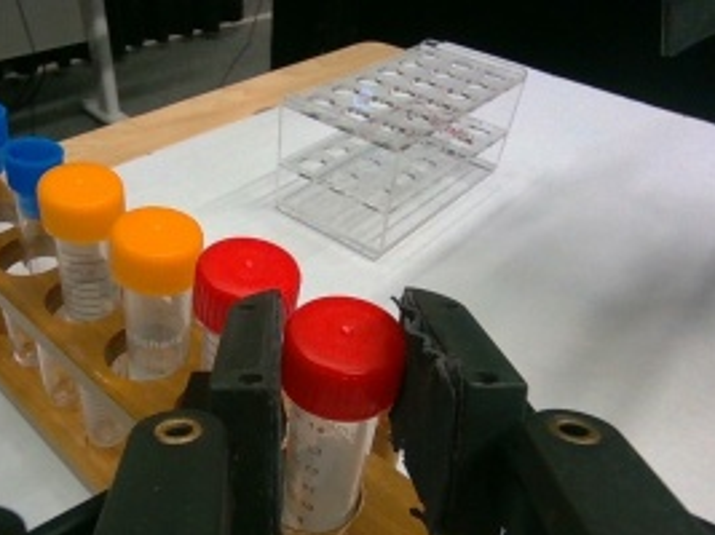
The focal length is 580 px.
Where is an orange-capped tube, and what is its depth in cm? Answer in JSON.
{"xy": [159, 234], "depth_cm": 13.3}
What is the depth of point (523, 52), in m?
1.11
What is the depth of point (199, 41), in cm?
247.1
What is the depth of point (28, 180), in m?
0.16
